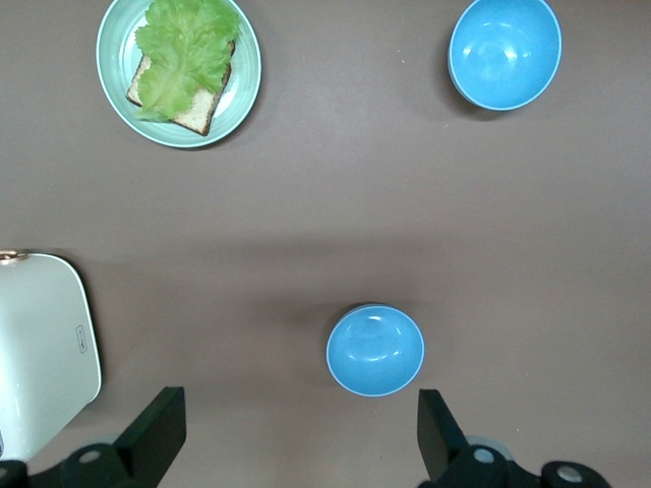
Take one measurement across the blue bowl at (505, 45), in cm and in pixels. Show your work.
Physical size ≈ 13.0 cm
Edge pixels: (449, 55), (560, 55)
Size in the image = 560 - 449 = 111 px
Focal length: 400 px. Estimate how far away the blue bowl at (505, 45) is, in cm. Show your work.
Depth = focal length × physical size / size in the image = 400 × 13.0 / 111 = 46.8 cm
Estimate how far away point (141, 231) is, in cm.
54.3
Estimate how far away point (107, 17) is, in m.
0.467
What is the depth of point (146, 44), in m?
0.455
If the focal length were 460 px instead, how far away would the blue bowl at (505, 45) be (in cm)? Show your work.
Depth = focal length × physical size / size in the image = 460 × 13.0 / 111 = 53.9 cm
